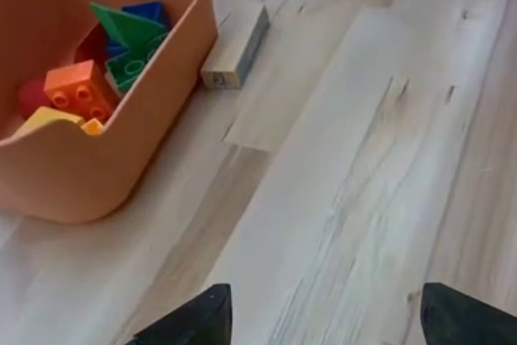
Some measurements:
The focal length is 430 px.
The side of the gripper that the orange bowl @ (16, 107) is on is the left.
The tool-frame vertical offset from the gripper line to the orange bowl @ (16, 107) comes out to 3.3 centimetres up.
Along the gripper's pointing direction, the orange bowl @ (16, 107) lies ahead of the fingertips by 21.3 centimetres.
